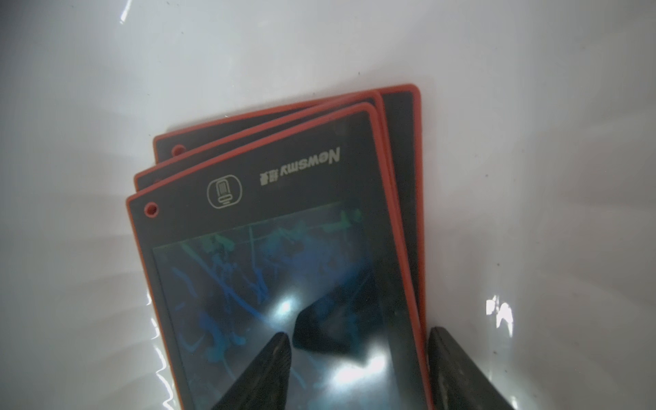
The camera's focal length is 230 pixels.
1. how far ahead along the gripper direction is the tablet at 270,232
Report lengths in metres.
About 0.017 metres
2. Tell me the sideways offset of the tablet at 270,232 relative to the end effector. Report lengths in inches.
Left 1.1 inches
